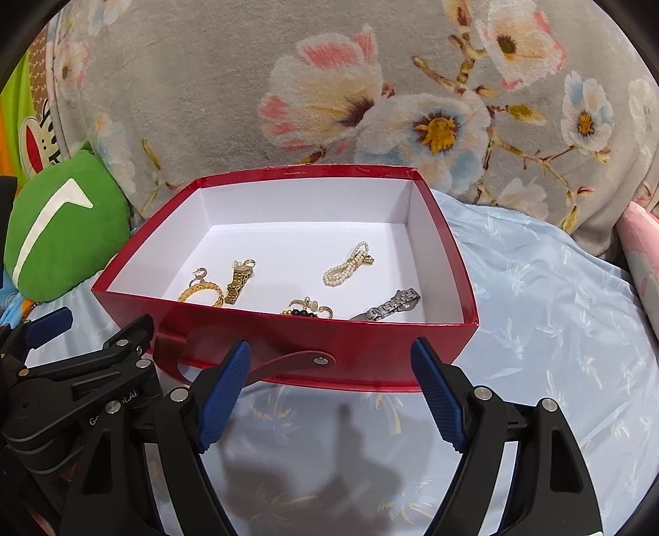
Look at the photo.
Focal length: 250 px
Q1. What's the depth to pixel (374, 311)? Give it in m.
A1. The camera is 0.248 meters from pixel (374, 311).

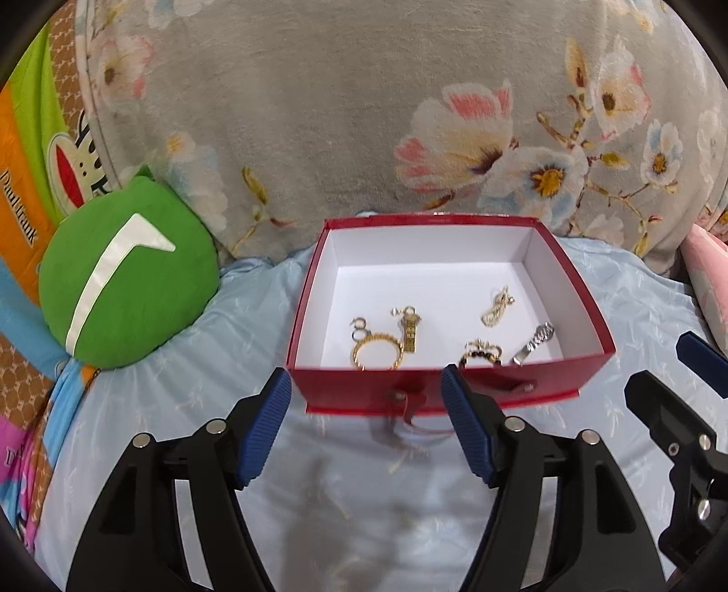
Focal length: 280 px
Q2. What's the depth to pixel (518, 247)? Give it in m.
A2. The camera is 0.400 meters from pixel (518, 247).

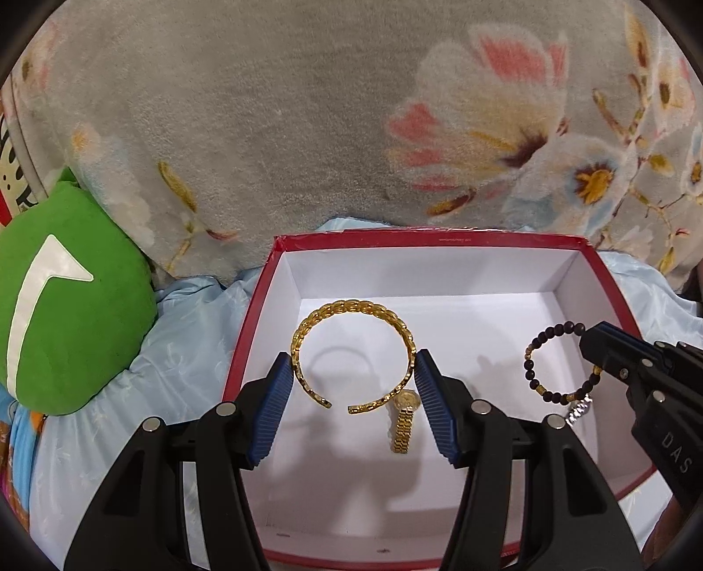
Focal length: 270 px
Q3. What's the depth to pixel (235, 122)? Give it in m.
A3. The camera is 0.189 meters from pixel (235, 122).

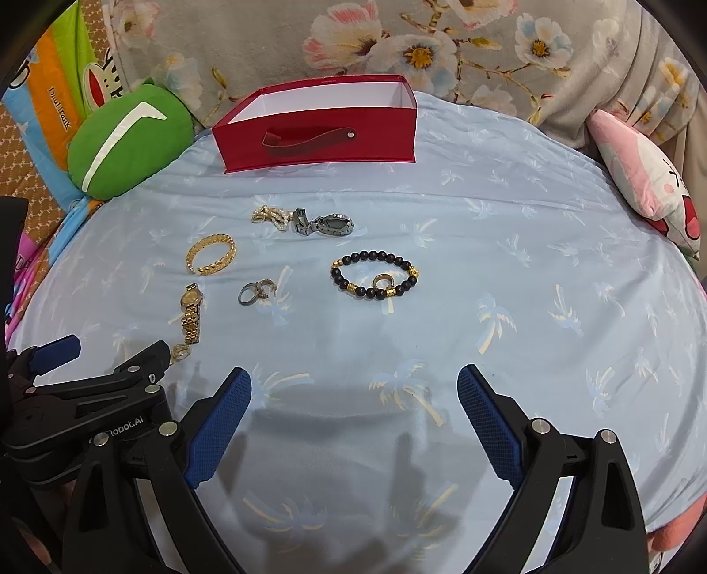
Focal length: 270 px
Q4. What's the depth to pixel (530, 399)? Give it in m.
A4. The camera is 0.158 meters from pixel (530, 399).

